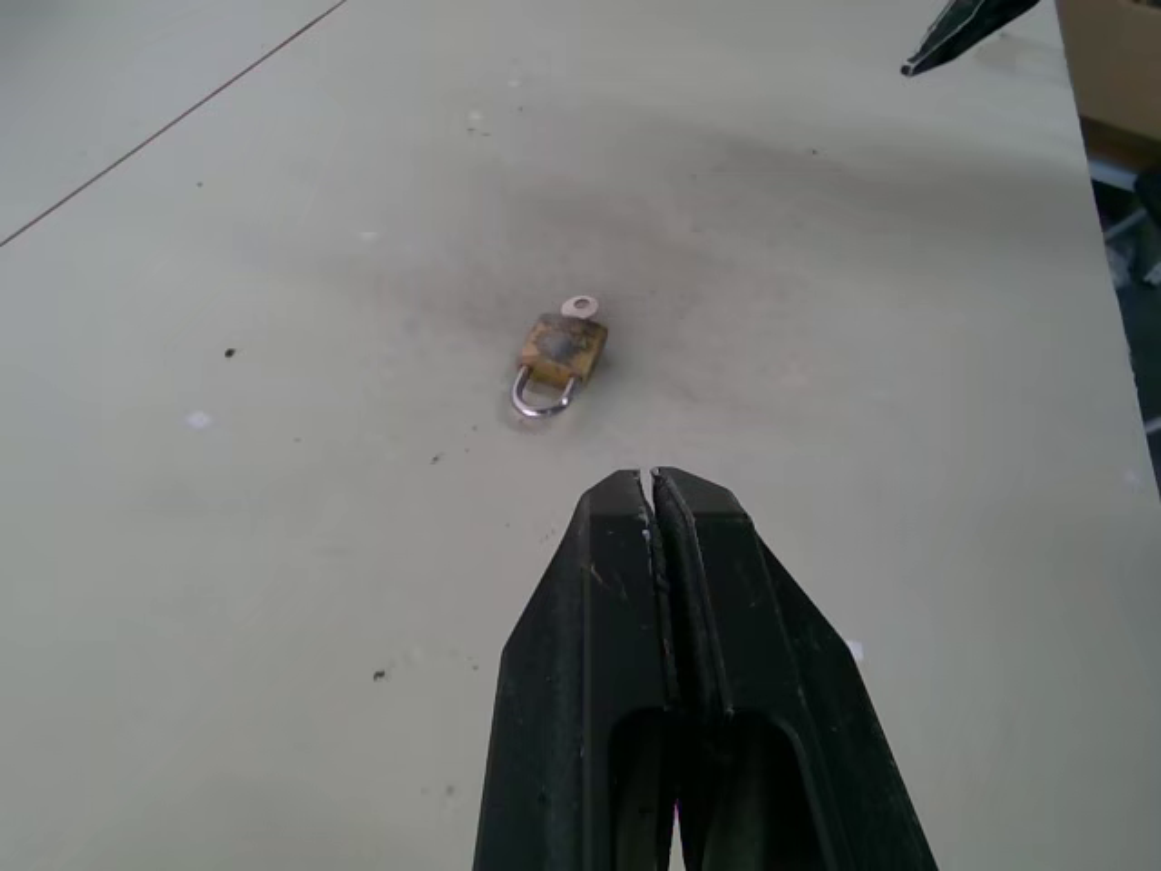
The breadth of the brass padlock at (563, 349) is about 2.3 cm.
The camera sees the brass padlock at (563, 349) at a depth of 22.5 cm.
